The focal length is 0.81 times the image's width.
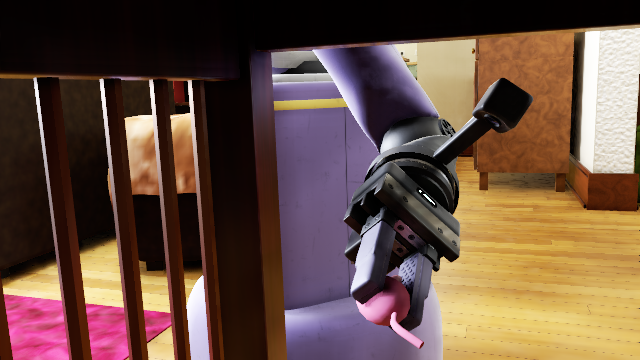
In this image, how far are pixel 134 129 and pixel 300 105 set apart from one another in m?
0.864

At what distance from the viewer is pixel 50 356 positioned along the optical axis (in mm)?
1033

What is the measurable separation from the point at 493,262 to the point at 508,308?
324mm

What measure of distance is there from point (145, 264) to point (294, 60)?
1.081m

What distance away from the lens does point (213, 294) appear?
357mm

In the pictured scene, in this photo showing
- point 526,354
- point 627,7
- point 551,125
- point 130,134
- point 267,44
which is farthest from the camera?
point 551,125

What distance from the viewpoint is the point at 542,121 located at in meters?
2.388

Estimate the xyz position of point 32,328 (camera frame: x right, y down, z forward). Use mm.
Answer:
(-640, 331, 1164)

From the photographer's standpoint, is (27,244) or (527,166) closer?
(27,244)

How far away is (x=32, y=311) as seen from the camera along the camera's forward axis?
126.0cm

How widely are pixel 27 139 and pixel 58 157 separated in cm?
149.8

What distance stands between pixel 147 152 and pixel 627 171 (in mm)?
1757

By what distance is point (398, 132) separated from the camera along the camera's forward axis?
423 mm

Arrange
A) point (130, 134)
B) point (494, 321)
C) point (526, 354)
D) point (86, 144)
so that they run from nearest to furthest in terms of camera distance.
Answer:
point (526, 354) < point (494, 321) < point (130, 134) < point (86, 144)

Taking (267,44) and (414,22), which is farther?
(267,44)

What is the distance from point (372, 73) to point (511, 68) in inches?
85.99

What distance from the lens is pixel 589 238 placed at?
1.691 meters

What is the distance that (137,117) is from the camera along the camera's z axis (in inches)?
58.38

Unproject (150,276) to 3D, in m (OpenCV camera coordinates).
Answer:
(-0.483, 0.275, 1.490)

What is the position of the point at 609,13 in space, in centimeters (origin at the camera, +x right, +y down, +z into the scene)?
(16.6, -9.5, 29.9)

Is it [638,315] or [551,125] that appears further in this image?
[551,125]

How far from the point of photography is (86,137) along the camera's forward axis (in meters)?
1.745

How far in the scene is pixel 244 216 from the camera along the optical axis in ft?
1.274
